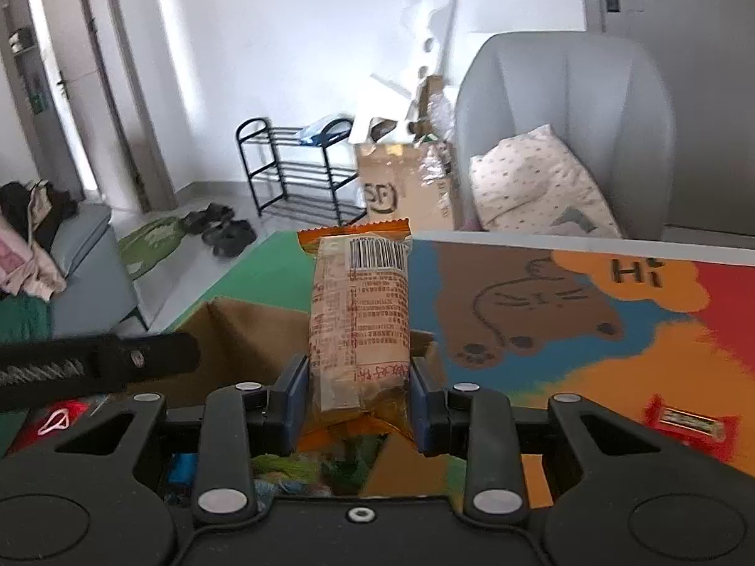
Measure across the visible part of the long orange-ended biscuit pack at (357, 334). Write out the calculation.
Actual span ≈ 3.0 cm
Edge pixels: (310, 334), (409, 334)
Span in the image = 409 - 310 = 99 px
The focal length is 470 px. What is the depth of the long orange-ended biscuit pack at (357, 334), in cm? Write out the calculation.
Distance from the camera = focal length × actual span / span in the image = 470 × 3.0 / 99 = 14.2 cm
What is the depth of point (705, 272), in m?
0.376
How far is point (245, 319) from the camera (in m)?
0.287
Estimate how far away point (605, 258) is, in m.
0.433
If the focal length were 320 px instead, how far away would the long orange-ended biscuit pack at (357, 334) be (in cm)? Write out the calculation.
Distance from the camera = focal length × actual span / span in the image = 320 × 3.0 / 99 = 9.7 cm
